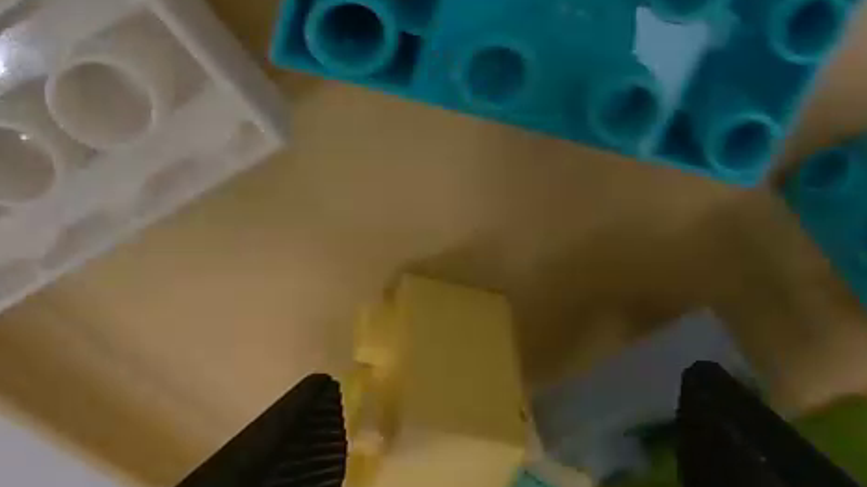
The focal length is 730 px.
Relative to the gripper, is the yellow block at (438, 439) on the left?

Yep

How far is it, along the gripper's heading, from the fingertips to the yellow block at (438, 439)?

Roughly 5 millimeters

